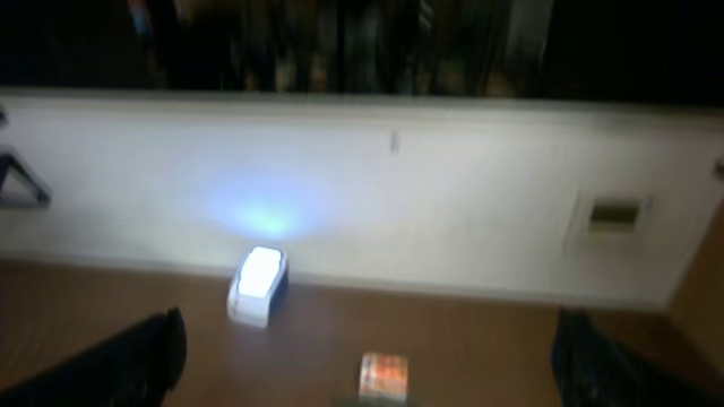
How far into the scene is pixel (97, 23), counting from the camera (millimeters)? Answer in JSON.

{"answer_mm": 660}

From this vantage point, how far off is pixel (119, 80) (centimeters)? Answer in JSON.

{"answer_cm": 70.5}

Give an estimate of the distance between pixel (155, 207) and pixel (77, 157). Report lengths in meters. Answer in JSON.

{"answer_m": 0.180}

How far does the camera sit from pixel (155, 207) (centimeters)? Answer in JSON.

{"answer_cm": 78.8}

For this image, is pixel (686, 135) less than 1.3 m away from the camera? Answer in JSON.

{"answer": true}

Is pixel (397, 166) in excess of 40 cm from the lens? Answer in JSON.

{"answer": true}

